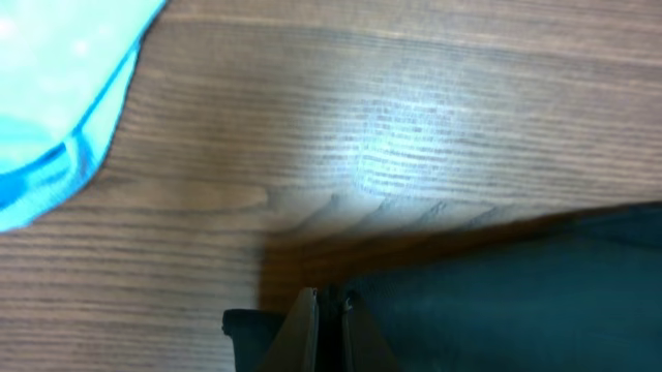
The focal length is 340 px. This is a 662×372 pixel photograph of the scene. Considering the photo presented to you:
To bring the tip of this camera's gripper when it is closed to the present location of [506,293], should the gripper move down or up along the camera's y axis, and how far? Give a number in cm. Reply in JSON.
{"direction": "down", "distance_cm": 2.8}

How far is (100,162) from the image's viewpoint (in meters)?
0.176

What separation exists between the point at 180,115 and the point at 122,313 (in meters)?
0.115

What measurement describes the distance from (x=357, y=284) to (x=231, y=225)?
78mm

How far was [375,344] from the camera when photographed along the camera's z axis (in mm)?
64

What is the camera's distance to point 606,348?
0.203 m

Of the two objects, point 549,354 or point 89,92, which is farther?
point 549,354

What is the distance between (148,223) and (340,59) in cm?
13.9

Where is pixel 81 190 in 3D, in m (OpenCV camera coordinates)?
(-0.135, 0.002, 0.180)

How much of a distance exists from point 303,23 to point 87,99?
11.7 centimetres

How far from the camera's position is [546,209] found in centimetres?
19.8

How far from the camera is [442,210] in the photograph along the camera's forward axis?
19.4cm

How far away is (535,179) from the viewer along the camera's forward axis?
0.196 metres

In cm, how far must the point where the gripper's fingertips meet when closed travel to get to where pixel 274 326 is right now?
10.9

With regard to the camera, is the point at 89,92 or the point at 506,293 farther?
the point at 506,293

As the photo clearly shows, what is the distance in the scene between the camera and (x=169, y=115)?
0.591 ft

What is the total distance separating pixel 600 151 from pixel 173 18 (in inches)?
10.02

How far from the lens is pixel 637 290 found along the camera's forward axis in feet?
0.649

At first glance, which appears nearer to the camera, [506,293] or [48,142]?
[48,142]

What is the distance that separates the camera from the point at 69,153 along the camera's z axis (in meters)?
0.163

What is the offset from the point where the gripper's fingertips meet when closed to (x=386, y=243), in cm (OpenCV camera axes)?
(3.2, -0.1, 9.8)

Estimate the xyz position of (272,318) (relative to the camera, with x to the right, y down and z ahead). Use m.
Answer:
(-0.034, 0.075, 0.190)

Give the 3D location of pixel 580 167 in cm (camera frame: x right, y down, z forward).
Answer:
(14.8, -1.1, 19.8)

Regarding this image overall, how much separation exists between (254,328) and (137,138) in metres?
0.122

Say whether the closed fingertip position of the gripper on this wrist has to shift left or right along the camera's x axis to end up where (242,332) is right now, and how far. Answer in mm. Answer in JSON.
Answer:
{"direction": "left", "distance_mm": 49}
